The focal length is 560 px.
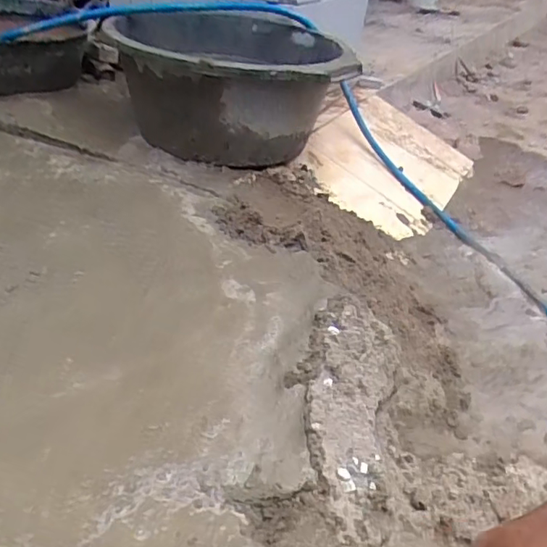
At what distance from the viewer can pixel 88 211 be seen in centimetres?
106.5

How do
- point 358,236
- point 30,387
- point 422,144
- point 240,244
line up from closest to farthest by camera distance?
1. point 30,387
2. point 240,244
3. point 358,236
4. point 422,144

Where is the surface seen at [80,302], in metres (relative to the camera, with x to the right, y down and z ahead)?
(-0.287, 0.043, 0.830)

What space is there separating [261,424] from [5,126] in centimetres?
113.4

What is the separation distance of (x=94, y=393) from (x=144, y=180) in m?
0.621

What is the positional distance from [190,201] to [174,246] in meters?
0.188

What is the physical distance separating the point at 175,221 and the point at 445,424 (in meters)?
0.595

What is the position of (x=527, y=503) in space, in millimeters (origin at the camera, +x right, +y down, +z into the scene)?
(337, 305, 733)

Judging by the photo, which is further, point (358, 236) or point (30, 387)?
point (358, 236)

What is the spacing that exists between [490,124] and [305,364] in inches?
86.73

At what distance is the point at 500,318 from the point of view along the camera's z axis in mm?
1146

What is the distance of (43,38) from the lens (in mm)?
1403

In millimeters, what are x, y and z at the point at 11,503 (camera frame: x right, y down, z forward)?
(-259, 228, 551)

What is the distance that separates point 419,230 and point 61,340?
36.86 inches

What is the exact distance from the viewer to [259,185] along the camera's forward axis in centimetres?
119.6

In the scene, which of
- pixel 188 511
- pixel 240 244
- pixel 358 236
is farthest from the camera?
pixel 358 236

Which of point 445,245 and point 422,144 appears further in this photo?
point 422,144

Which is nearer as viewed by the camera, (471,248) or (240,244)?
(240,244)

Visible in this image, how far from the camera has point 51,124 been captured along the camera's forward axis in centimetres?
137.9

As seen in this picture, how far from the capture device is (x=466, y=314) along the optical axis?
1132mm

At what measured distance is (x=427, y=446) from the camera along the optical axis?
2.728 feet

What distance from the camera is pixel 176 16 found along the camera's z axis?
53.98 inches

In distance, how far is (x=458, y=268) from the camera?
1294mm
